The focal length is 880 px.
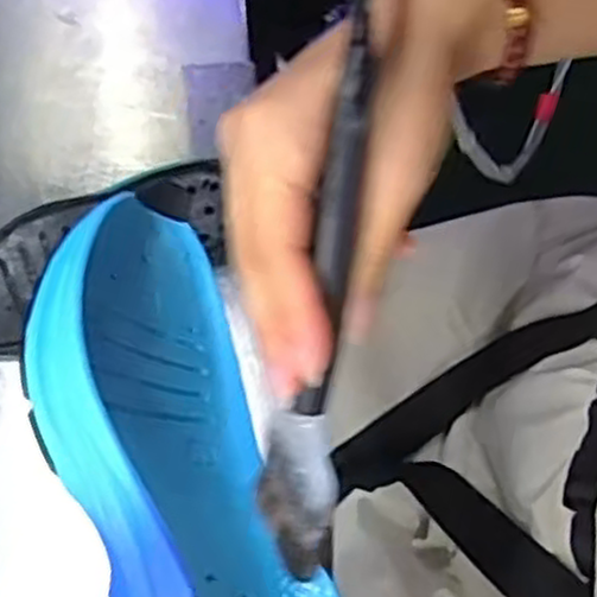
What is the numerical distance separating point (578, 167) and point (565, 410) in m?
0.262

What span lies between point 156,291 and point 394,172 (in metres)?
0.114

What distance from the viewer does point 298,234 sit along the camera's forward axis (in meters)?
0.259

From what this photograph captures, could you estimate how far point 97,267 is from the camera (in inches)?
12.36

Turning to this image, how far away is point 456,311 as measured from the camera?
0.551 meters

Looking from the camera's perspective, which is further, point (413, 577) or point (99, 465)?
point (413, 577)

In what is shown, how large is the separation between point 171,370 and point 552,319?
0.252 metres

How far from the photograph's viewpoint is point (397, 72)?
269 millimetres

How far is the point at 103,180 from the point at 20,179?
0.181 ft

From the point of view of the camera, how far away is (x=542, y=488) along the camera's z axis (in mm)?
444

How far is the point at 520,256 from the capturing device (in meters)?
0.572

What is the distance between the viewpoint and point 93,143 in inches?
24.19

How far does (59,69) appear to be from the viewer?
620mm

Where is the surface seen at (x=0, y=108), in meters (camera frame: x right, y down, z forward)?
(-0.202, -0.129, 0.610)

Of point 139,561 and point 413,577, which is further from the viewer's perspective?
point 413,577

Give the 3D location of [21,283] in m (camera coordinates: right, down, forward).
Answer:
(-0.179, -0.010, 0.579)

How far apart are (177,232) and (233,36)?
31.3cm

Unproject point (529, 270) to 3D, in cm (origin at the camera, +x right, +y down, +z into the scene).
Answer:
(14.8, -1.8, 55.9)

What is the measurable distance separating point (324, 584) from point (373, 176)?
132 millimetres

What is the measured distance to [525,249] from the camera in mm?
577
